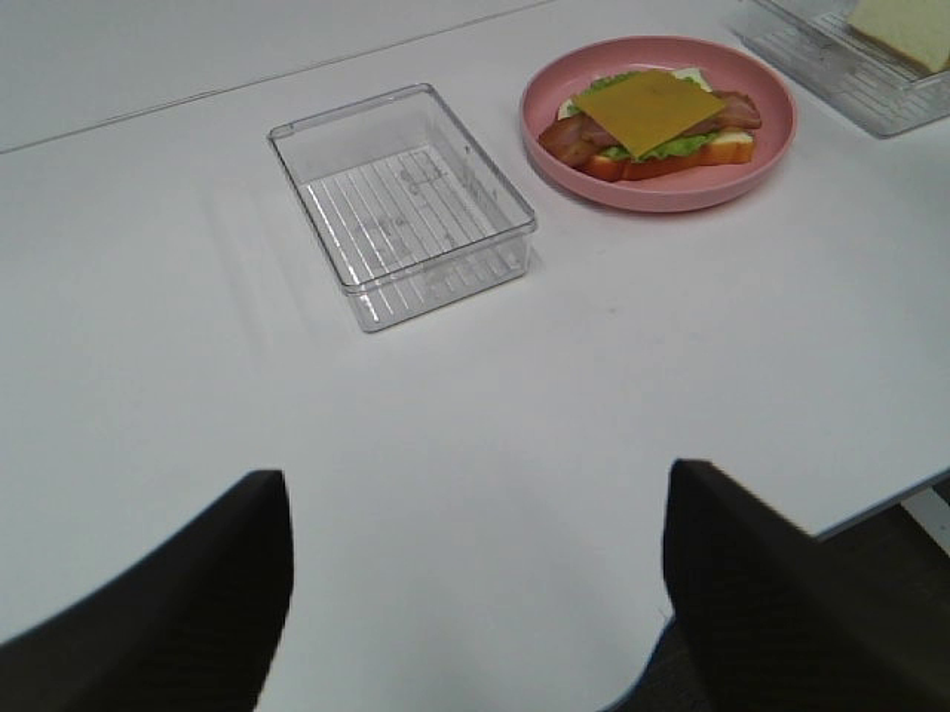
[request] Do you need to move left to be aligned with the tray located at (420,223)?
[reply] Yes
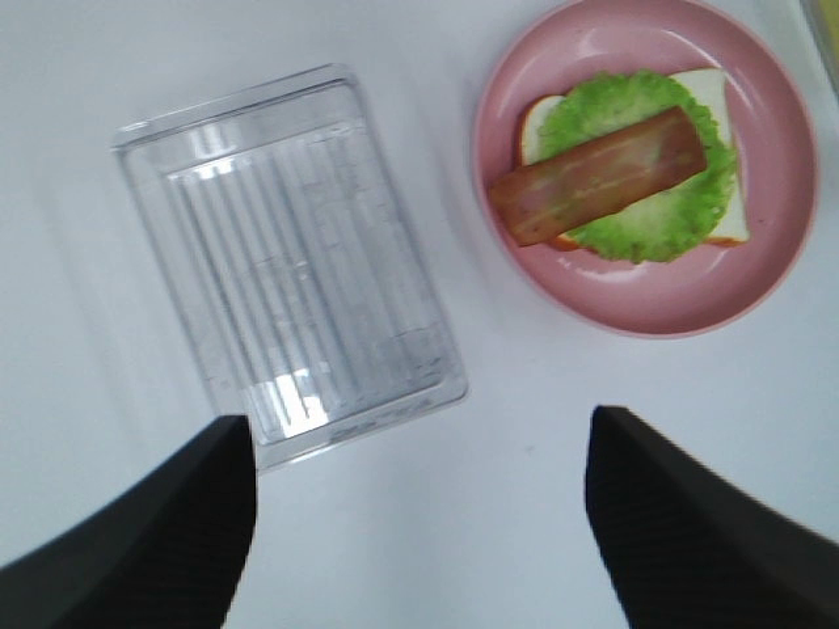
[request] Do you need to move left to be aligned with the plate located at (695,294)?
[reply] No
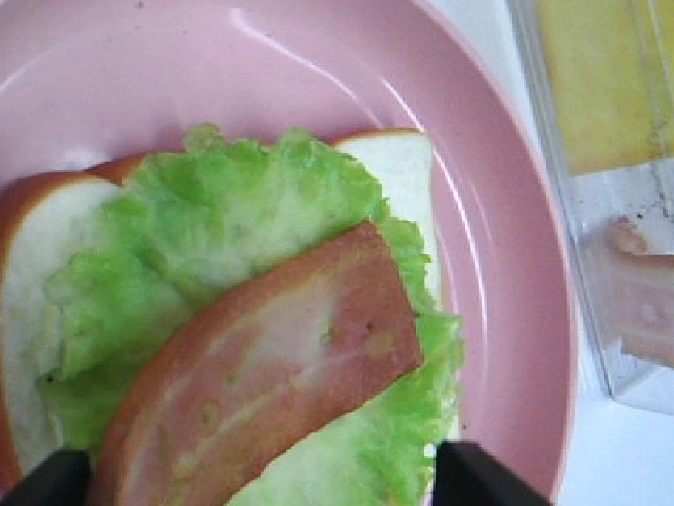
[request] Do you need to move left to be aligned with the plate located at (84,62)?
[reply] Yes
